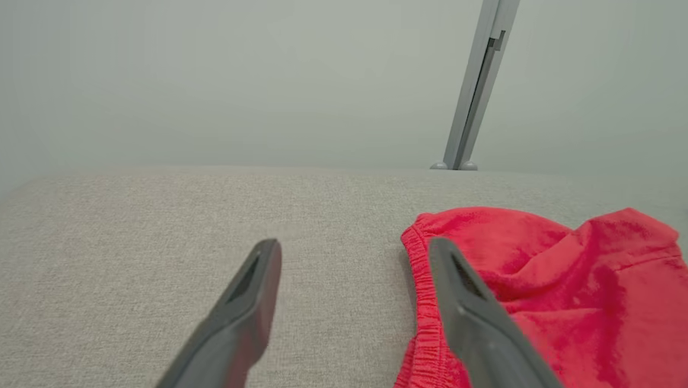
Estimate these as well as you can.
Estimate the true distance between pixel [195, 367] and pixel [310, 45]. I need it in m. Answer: 0.645 meters
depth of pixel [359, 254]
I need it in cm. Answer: 31.4 centimeters
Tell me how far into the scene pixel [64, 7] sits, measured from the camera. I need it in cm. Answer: 58.2 centimeters
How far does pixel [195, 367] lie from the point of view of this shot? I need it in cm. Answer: 6.4 centimeters
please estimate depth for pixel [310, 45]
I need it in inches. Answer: 25.4 inches
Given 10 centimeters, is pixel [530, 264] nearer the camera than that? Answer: no
